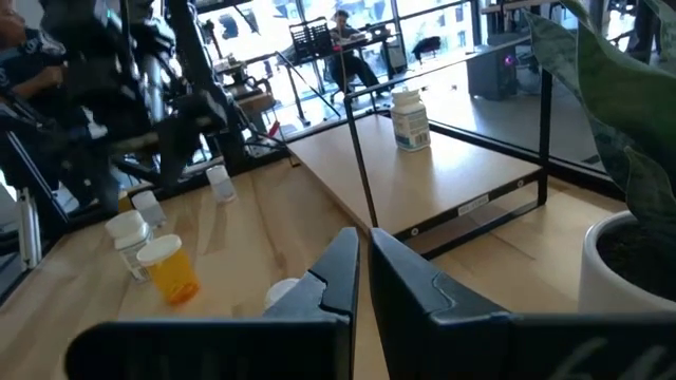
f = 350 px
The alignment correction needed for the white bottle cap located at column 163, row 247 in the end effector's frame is 19.5 cm to the left and 12.8 cm down.
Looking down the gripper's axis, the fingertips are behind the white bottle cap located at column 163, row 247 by 22.2 cm.
